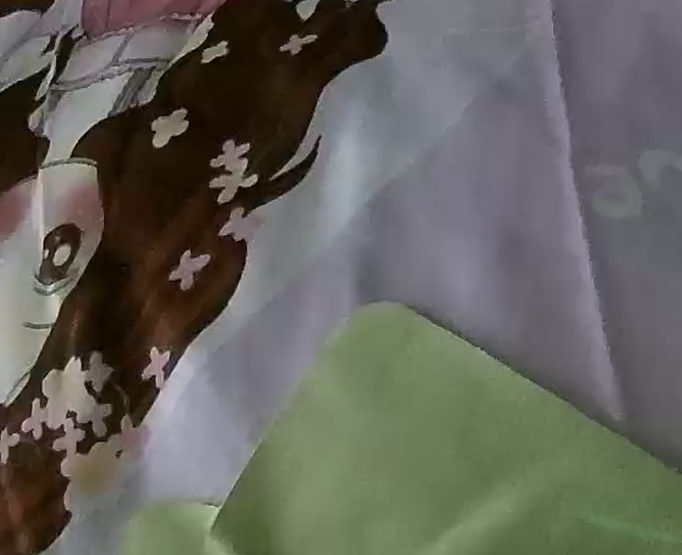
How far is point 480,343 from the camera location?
0.396 ft

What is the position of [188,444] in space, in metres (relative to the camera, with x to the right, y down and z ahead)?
(-0.035, 0.034, 0.132)

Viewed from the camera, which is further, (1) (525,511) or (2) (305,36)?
(2) (305,36)

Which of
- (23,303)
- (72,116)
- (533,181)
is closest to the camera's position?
(533,181)

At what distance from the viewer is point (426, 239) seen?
13.5 centimetres

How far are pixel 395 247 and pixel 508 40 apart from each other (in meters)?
0.070

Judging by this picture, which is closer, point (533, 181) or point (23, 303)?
point (533, 181)

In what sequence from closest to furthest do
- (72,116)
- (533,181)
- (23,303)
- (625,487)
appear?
(625,487)
(533,181)
(23,303)
(72,116)

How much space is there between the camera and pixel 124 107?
0.630 feet

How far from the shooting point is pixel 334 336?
0.130 metres

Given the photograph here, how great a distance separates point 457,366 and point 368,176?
53 mm

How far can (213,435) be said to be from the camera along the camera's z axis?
13.1 centimetres

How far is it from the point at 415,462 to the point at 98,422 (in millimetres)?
80

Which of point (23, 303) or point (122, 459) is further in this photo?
point (23, 303)

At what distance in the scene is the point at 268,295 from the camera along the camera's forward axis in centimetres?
14.1

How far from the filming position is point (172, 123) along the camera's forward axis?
180 mm

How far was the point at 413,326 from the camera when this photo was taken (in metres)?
0.125

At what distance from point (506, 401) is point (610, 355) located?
0.073 feet

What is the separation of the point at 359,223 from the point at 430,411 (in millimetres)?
47

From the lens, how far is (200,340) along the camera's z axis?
14.2 cm

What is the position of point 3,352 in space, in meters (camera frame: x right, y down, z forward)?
(-0.100, 0.015, 0.165)

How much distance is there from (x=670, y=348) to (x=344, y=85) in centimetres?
10.7

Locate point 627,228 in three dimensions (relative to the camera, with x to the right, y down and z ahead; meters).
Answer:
(0.059, -0.012, 0.123)
